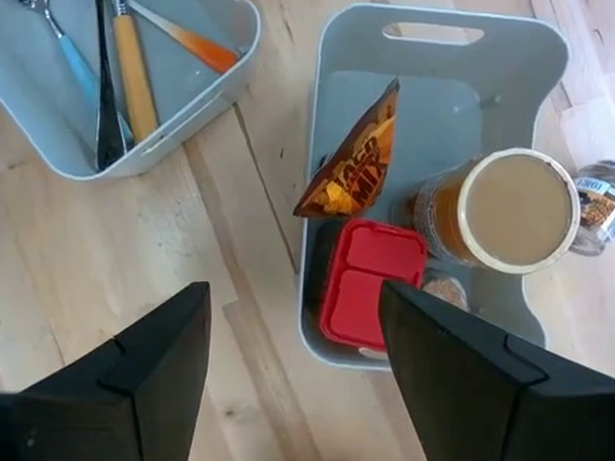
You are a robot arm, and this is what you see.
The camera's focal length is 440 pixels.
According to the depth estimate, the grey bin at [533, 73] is 27.1cm from the camera.
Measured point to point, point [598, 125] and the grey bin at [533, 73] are 10.6cm apart.
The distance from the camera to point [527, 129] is 27.8cm.
